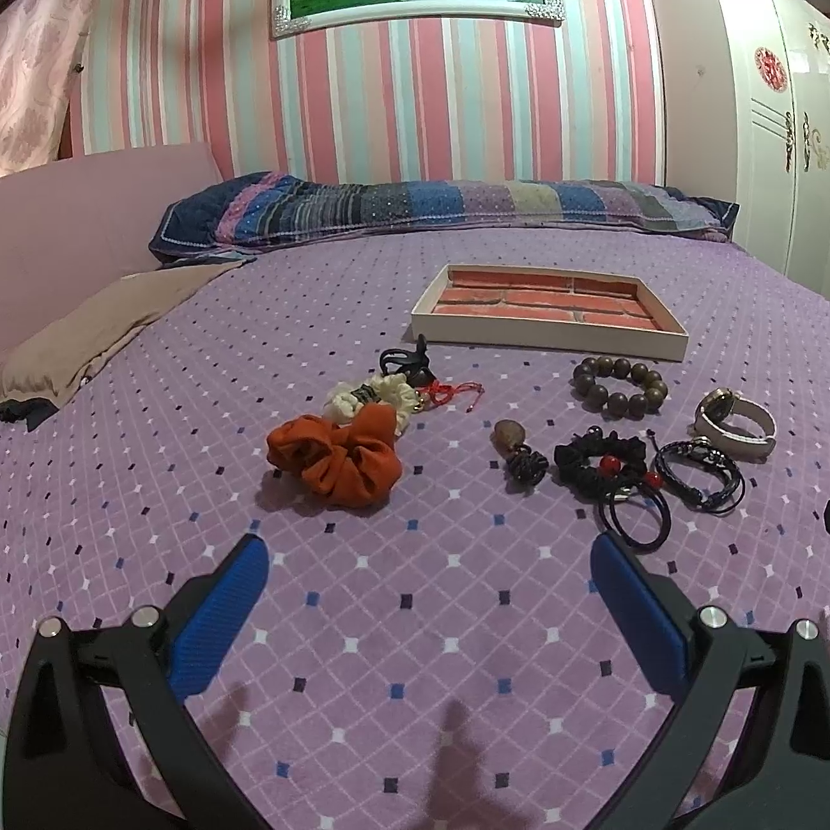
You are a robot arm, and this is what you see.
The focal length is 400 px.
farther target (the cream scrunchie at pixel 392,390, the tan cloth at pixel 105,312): tan cloth
